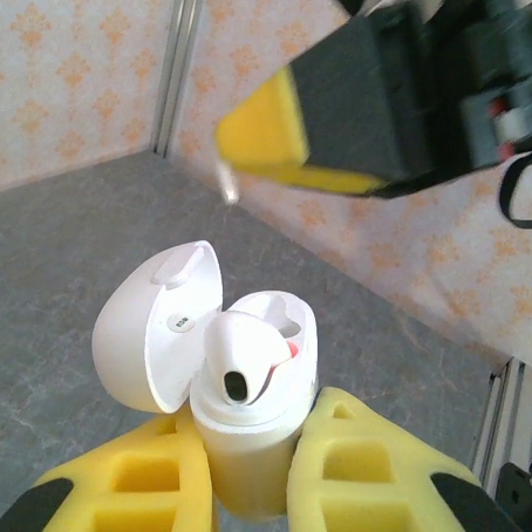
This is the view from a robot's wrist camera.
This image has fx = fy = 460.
Cropping away the half of the image with the hinged lid @ [149, 349], which half would be kept, right or left?
Answer:
right
Would moving the white earbud @ [245, 347] leftward in the camera view bring it horizontally closer to the hinged lid @ [149, 349]?
Answer:
yes
